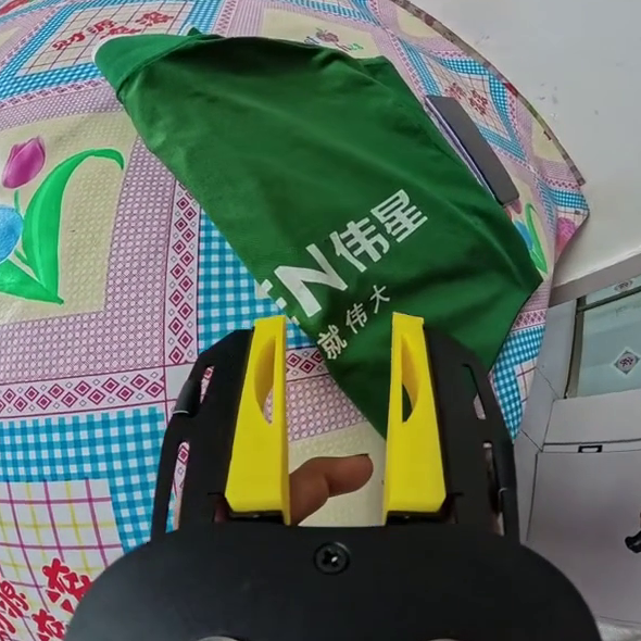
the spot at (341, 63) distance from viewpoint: 28.7 centimeters
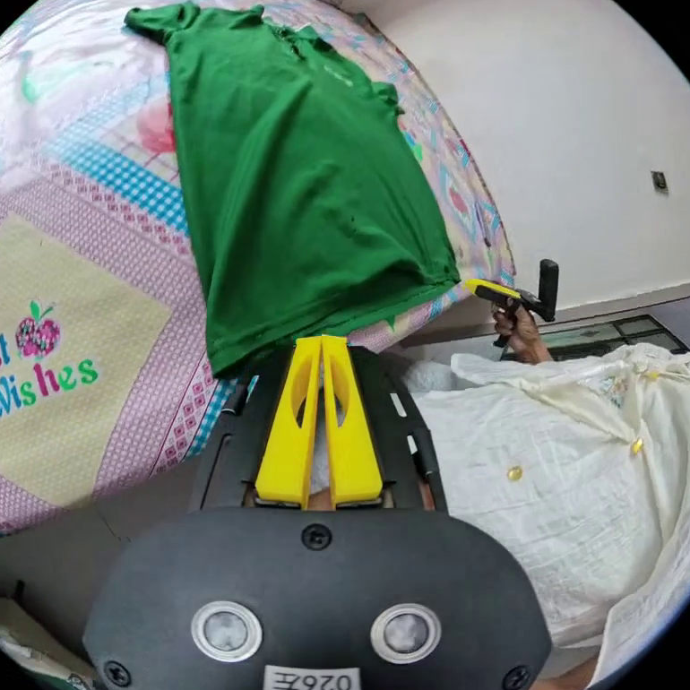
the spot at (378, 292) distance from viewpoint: 36.2 centimeters
